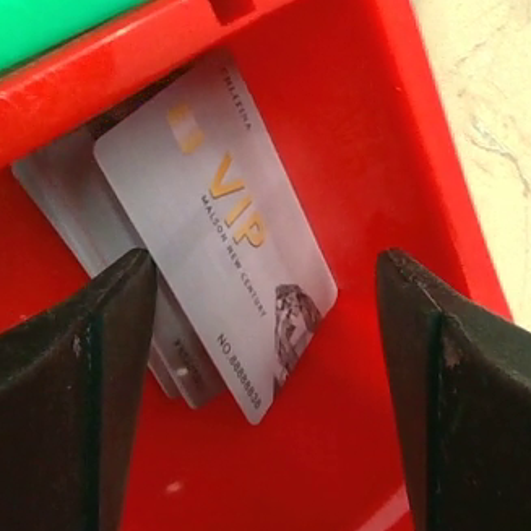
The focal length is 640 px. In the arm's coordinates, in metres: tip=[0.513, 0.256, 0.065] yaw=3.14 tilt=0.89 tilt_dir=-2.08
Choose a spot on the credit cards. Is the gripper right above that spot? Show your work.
Credit cards: pixel (208, 221)
Where the gripper would land: (230, 246)
Offset right in the picture ≈ -0.006 m
Offset up in the picture ≈ 0.008 m
Picture right, in the arm's axes = (cos(yaw), sin(yaw)) = (cos(3.14), sin(3.14)) = (-1.000, 0.002)
Picture up, in the arm's axes = (-sin(yaw), cos(yaw)) = (-0.002, -1.000)
Move = offset right × picture right + offset up × picture up = -0.006 × (-1.000, 0.002) + 0.008 × (-0.002, -1.000) = (0.006, -0.008) m
New position = tip + move = (0.513, 0.256) + (0.006, -0.008) = (0.519, 0.248) m
Distance to move = √(0.006² + (-0.008)²) = 0.010 m
Lined up (within 0.02 m)? 0.010 < 0.02, so yes
